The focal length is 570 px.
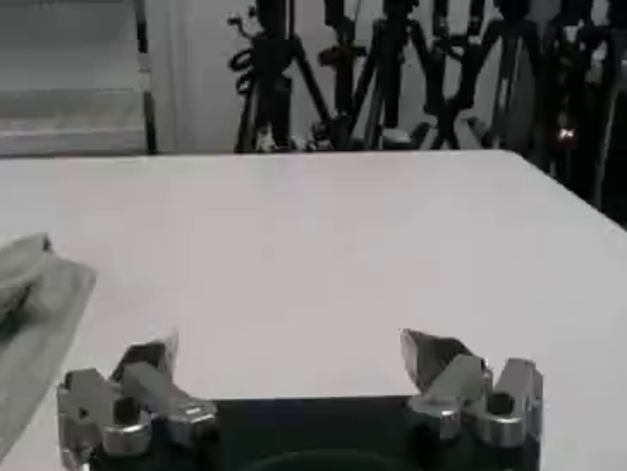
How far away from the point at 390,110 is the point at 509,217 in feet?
2.589

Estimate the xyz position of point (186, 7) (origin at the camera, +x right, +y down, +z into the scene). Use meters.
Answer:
(-0.332, -0.592, 1.455)

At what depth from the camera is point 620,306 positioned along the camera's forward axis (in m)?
0.400

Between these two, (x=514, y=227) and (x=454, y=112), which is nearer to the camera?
(x=514, y=227)

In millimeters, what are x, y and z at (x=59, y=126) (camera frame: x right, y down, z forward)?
(-494, -212, 1073)

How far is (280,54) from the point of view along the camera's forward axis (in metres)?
1.041

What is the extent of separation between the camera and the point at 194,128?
61.30 inches

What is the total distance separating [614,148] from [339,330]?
1.164 m

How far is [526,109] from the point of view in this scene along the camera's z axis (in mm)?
1279

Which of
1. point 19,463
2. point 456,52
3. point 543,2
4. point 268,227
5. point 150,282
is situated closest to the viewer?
point 19,463

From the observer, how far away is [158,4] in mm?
1247

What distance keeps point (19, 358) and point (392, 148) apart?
1.079 meters

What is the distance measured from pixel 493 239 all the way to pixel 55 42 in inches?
47.04

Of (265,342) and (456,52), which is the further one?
(456,52)

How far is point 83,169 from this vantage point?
650 millimetres

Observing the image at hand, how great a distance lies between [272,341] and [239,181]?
0.296 meters

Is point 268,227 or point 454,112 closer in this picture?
point 268,227

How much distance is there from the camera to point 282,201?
567mm

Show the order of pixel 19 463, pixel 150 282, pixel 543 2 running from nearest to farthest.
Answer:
pixel 19 463, pixel 150 282, pixel 543 2

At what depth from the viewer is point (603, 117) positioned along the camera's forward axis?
1.304 metres

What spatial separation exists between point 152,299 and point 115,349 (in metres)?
0.059

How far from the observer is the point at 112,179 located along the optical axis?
24.43 inches

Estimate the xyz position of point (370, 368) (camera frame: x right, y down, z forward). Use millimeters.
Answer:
(32, 77, 333)
